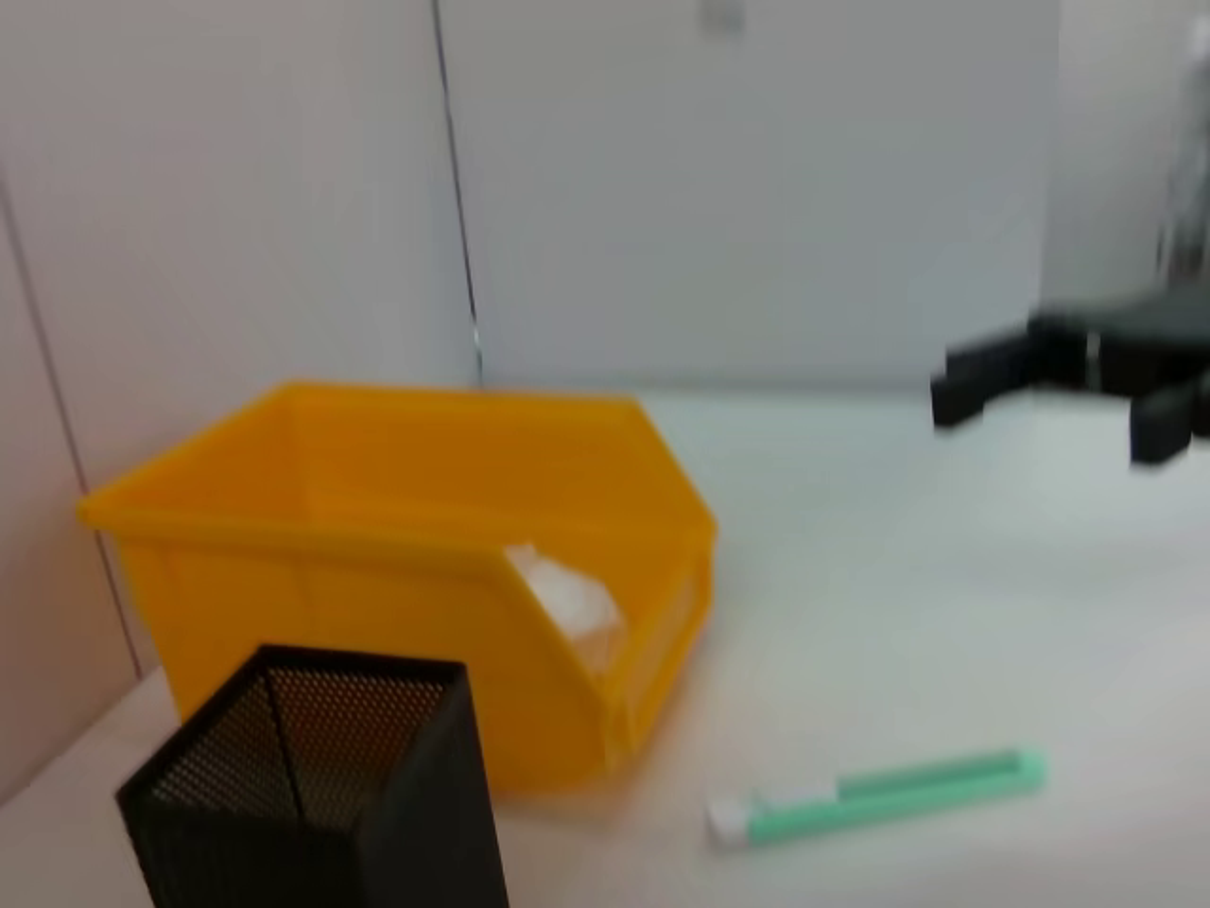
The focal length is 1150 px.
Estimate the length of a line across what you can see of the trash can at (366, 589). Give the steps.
Physical size ≈ 23.9 cm
Edge pixels: (126, 579), (711, 604)
Size in the image = √((711 − 126)² + (604 − 579)²) = 586 px
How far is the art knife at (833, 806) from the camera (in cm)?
42.6
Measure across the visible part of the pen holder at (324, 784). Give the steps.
Physical size ≈ 9.8 cm
Edge pixels: (131, 776), (484, 776)
Size in the image = 484 − 131 = 353 px
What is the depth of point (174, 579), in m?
0.45
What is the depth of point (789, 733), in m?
0.46
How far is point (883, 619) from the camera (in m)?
0.53
